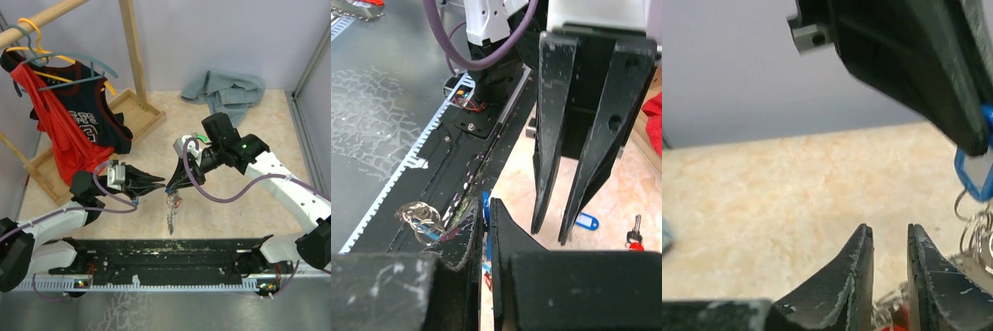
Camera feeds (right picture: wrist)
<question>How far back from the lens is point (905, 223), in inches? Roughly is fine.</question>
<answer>20 inches</answer>
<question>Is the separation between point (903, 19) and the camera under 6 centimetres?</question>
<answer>no</answer>
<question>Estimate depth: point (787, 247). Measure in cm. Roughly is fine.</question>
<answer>53 centimetres</answer>
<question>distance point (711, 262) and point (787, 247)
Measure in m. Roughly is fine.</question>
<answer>0.10 metres</answer>
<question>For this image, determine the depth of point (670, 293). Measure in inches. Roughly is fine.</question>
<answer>20 inches</answer>
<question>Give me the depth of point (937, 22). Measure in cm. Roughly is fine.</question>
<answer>12 centimetres</answer>
